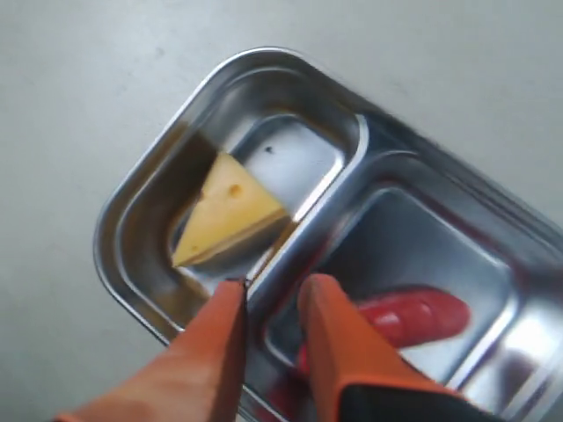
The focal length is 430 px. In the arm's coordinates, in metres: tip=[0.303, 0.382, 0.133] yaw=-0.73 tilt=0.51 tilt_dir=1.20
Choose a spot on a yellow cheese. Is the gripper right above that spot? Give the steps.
Yellow cheese: at (235, 208)
Where the gripper would land: (321, 273)
Offset right in the picture ≈ -0.045 m
Offset up in the picture ≈ 0.037 m
Picture right, in the arm's axes = (cos(yaw), sin(yaw)) = (cos(-0.73), sin(-0.73)) = (0.745, -0.667)
Picture up, in the arm's axes = (-sin(yaw), cos(yaw)) = (0.667, 0.745)
Move = offset right × picture right + offset up × picture up = -0.045 × (0.745, -0.667) + 0.037 × (0.667, 0.745) = (-0.009, 0.058) m
Target = tip + move = (0.303, 0.382) + (-0.009, 0.058) = (0.294, 0.440) m
Distance to move = √((-0.009)² + 0.058²) = 0.059 m
Lined up (within 0.02 m)? 0.059 ≥ 0.02, so no
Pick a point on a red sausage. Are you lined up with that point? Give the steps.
Red sausage: at (420, 316)
Where the gripper would land: (321, 273)
Offset right in the picture ≈ 0.054 m
Offset up in the picture ≈ -0.019 m
Picture right, in the arm's axes = (cos(yaw), sin(yaw)) = (cos(-0.73), sin(-0.73)) = (0.745, -0.667)
Picture up, in the arm's axes = (-sin(yaw), cos(yaw)) = (0.667, 0.745)
Move = offset right × picture right + offset up × picture up = 0.054 × (0.745, -0.667) + (-0.019) × (0.667, 0.745) = (0.028, -0.050) m
Target = tip + move = (0.303, 0.382) + (0.028, -0.050) = (0.331, 0.332) m
Distance to move = √(0.028² + (-0.050)²) = 0.057 m
Lined up (within 0.02 m)? 0.057 ≥ 0.02, so no
